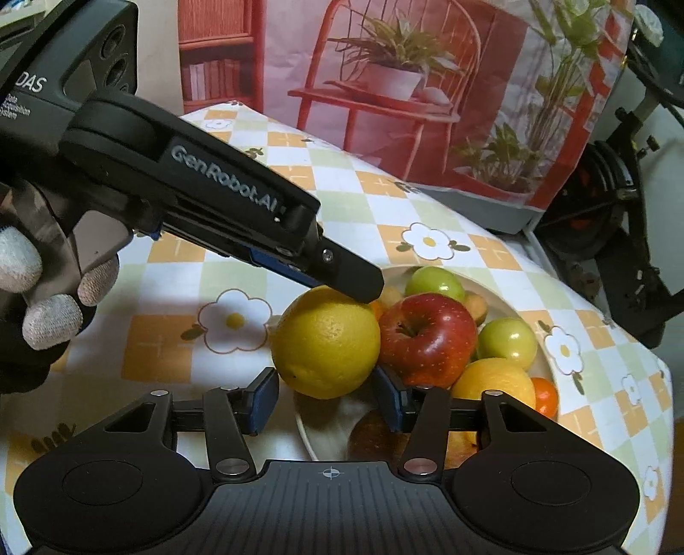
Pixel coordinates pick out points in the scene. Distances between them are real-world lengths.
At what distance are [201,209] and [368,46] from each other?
0.76 m

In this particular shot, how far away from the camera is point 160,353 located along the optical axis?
204 millimetres

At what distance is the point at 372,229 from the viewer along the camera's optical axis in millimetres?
311

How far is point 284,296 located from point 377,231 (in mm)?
123

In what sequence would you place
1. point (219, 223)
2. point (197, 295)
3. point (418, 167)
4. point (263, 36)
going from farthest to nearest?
point (418, 167), point (263, 36), point (197, 295), point (219, 223)

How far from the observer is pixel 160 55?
0.71m

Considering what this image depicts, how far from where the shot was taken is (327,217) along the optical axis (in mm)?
313

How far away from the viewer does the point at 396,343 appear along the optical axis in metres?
0.17

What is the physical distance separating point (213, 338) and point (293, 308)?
10.7 cm

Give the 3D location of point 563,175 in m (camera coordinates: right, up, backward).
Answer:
(0.824, 0.434, -0.829)

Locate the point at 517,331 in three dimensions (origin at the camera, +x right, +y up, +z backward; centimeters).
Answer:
(13.3, -2.3, -19.4)

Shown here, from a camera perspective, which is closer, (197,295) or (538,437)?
(538,437)

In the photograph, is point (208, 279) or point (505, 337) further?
point (208, 279)

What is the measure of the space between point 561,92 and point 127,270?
110.3cm

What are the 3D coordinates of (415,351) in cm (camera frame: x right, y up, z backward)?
(4.7, -2.8, -16.4)

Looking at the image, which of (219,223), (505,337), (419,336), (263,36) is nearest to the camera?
(219,223)

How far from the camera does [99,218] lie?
101mm

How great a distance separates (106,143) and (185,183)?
0.086 ft

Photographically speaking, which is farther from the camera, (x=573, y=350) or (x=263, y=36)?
(x=263, y=36)

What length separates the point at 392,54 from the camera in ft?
1.91

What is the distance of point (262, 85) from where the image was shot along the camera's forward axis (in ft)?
2.08

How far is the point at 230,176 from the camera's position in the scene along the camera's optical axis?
7.9 centimetres

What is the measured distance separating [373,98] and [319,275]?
29.67 inches
